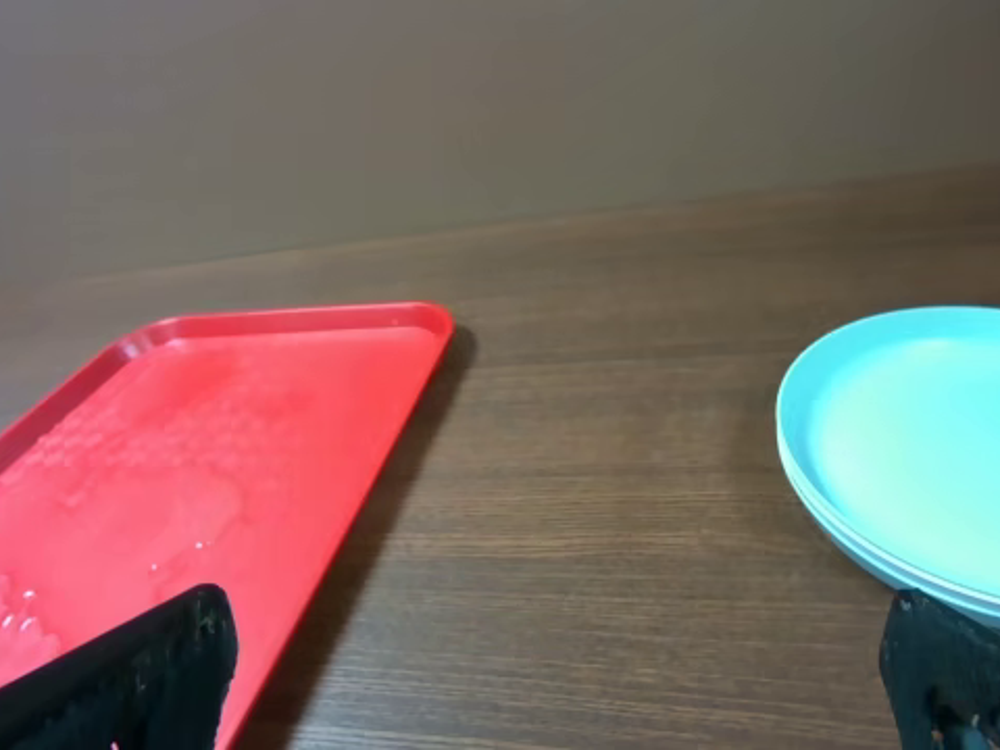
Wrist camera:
how far the red tray seen at (178, 478) from gripper fingers
[cm] Round it. Just the number.
Answer:
38
